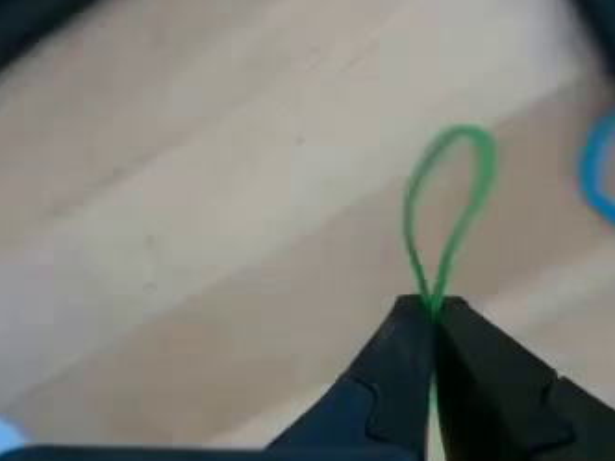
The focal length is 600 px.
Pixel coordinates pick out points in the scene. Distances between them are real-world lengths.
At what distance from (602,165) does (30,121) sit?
0.185 m

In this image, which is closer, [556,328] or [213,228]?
[556,328]

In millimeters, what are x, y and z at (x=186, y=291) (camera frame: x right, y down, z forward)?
(-40, 21, 206)

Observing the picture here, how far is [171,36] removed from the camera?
193mm

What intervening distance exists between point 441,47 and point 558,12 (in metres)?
0.035

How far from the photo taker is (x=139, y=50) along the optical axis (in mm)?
197

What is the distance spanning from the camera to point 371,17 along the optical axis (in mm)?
178

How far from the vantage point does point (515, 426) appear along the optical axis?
6.1 centimetres

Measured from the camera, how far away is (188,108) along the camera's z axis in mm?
196

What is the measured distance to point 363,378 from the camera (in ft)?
0.239

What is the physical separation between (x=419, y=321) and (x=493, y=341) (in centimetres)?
1.3

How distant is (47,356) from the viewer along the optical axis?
222 millimetres

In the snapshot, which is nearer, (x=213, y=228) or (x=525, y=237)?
(x=525, y=237)

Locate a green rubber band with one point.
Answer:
(447, 213)

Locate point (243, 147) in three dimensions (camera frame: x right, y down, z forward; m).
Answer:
(-0.020, -0.027, 0.194)

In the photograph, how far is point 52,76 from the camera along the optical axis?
20.5 centimetres

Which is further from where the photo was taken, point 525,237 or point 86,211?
point 86,211
